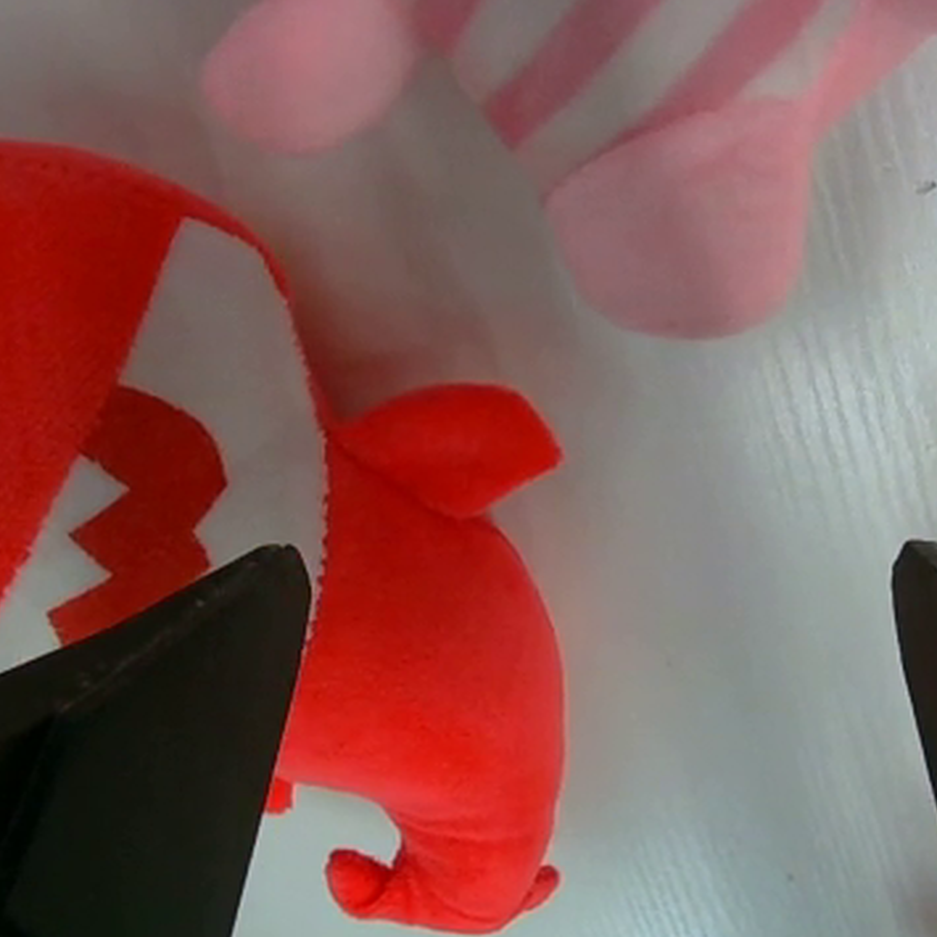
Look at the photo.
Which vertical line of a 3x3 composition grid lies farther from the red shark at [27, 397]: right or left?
right
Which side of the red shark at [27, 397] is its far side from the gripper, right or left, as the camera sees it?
left
